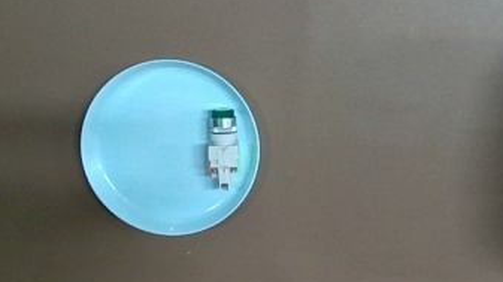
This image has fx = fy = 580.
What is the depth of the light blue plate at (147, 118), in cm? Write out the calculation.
Actual size ≈ 18.5 cm
Edges: (81, 147), (258, 147)
Apparent size = 258 - 81 = 177 px
Depth = focal length × actual size / apparent size = 580 × 18.5 / 177 = 60.6 cm
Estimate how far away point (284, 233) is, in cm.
62.7
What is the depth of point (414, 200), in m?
0.618
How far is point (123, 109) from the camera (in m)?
0.604
